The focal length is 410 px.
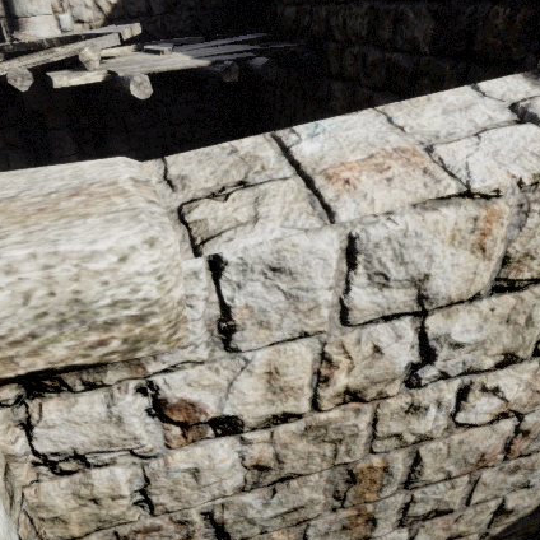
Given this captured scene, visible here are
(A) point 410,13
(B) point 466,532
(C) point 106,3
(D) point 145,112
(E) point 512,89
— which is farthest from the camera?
(D) point 145,112

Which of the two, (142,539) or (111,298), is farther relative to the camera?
(142,539)

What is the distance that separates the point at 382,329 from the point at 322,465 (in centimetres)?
88

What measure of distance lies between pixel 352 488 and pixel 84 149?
9.30 metres

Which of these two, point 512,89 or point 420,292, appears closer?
point 420,292

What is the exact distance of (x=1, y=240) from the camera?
1.06 m

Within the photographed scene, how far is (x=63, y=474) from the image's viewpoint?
156 centimetres

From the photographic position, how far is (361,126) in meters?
1.74

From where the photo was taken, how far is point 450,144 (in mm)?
1616

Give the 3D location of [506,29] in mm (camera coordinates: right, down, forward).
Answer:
(1932, -2005, 3610)

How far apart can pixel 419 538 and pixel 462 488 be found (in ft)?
1.88

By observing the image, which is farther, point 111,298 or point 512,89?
point 512,89

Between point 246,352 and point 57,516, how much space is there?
1135 mm

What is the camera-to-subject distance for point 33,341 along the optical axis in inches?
44.0

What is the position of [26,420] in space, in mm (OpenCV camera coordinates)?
(-866, 533, 1358)

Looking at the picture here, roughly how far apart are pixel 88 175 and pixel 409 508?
107 inches

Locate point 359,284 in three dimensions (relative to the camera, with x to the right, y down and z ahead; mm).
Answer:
(312, 51, 1526)

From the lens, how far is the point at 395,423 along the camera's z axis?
2.11m

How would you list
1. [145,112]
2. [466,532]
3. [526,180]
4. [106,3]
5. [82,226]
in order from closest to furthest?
1. [82,226]
2. [526,180]
3. [466,532]
4. [106,3]
5. [145,112]

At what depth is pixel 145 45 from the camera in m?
7.00

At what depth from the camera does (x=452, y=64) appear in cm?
417

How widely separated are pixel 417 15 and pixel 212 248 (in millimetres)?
4474

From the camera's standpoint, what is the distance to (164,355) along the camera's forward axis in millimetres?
1408
